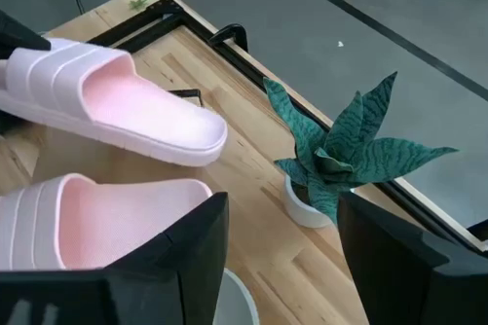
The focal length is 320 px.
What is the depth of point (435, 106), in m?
1.73
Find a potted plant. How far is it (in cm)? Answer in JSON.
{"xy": [366, 162], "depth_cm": 35.2}
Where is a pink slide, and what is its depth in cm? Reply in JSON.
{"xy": [72, 87], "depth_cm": 27.4}
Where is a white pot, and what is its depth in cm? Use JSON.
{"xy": [304, 213], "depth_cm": 44.2}
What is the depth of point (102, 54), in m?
0.31
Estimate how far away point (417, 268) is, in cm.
6.2
